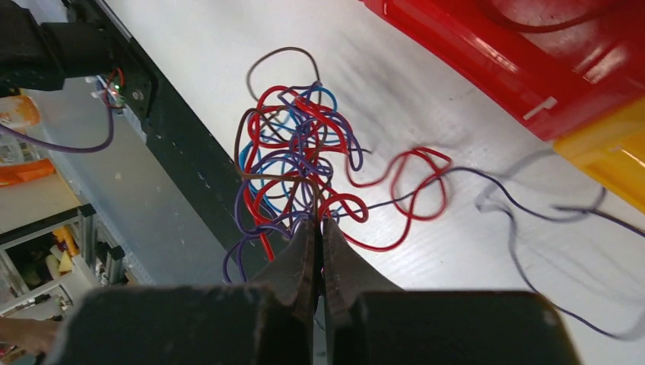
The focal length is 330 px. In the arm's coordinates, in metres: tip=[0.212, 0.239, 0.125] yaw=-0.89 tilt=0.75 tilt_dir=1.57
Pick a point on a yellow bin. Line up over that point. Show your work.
Yellow bin: at (603, 148)
Going straight down, the gripper lands at: (410, 154)
Gap right in the picture ≈ 0.096 m
Gap up in the picture ≈ 0.038 m
Picture right, in the arm's axes = (cos(yaw), sin(yaw)) = (cos(-0.89), sin(-0.89)) = (0.629, -0.777)
Picture up, in the arm's axes = (-sin(yaw), cos(yaw)) = (0.777, 0.629)
Move = gap right × picture right + gap up × picture up = 0.096 × (0.629, -0.777) + 0.038 × (0.777, 0.629) = (0.090, -0.051) m
Target = tip + move = (0.212, 0.239) + (0.090, -0.051) = (0.302, 0.188) m
Length of the move = √(0.090² + (-0.051)²) = 0.103 m
Lined up already (within 0.02 m)? 0.103 ≥ 0.02, so no
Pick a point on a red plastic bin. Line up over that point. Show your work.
Red plastic bin: at (549, 53)
Going straight down, the gripper lands at: (410, 154)
Gap right in the picture ≈ 0.068 m
Gap up in the picture ≈ 0.071 m
Picture right, in the arm's axes = (cos(yaw), sin(yaw)) = (cos(-0.89), sin(-0.89)) = (0.629, -0.777)
Picture up, in the arm's axes = (-sin(yaw), cos(yaw)) = (0.777, 0.629)
Move = gap right × picture right + gap up × picture up = 0.068 × (0.629, -0.777) + 0.071 × (0.777, 0.629) = (0.098, -0.008) m
Target = tip + move = (0.212, 0.239) + (0.098, -0.008) = (0.310, 0.231) m
Length of the move = √(0.098² + (-0.008)²) = 0.098 m
Lined up already (within 0.02 m)? 0.098 ≥ 0.02, so no
